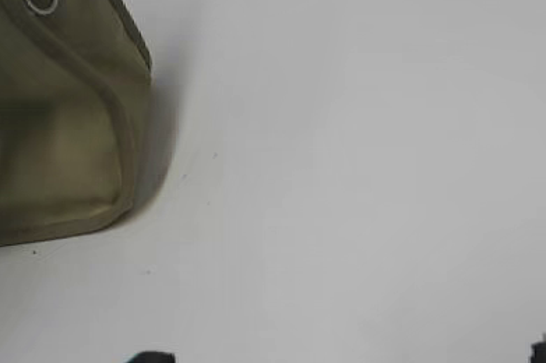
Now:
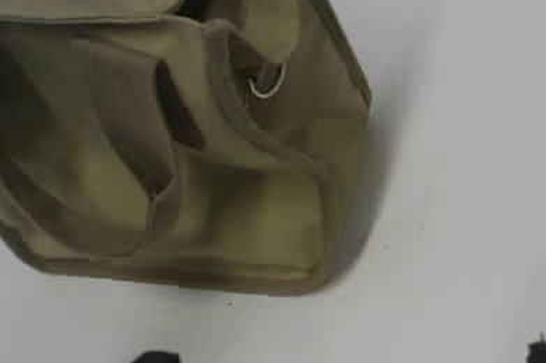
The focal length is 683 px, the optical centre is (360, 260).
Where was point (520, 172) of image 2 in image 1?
[296, 104]
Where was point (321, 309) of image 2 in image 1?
[129, 239]
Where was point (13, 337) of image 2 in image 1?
out of view
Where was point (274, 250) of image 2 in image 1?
[72, 181]
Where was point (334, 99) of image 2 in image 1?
[114, 42]
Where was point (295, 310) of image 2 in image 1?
[102, 246]
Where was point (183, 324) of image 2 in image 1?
out of view
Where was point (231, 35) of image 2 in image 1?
out of view
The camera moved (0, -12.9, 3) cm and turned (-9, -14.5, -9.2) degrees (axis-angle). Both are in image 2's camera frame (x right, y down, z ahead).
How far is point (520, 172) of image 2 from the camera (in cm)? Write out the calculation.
Same point in image 1: (296, 104)
Lens distortion: small
With the camera's turn undone = (296, 104) rotated by (9, 14.5, 9.2) degrees = (508, -12)
Disparity in y = -12 − 172 = -184 px
Pixels from centre = -12 − 260 = -272 px
Depth = (focal length × move down − pixels from centre × move ahead) ÷ disparity = (683 × (-12.9) − (-272) × 3) ÷ (-184) = (-8810.7 − (-816)) ÷ (-184) = -7994.7 ÷ (-184) = 43.4 cm
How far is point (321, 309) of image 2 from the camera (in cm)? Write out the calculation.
Same point in image 1: (129, 239)
Lens distortion: small
With the camera's turn undone = (129, 239) rotated by (9, 14.5, 9.2) degrees = (321, 112)
Disparity in y = 112 − 309 = -197 px
Pixels from centre = 112 − 260 = -148 px
Depth = (focal length × move down − pixels from centre × move ahead) ÷ disparity = (683 × (-12.9) − (-148) × 3) ÷ (-197) = (-8810.7 − (-444)) ÷ (-197) = -8366.7 ÷ (-197) = 42.5 cm
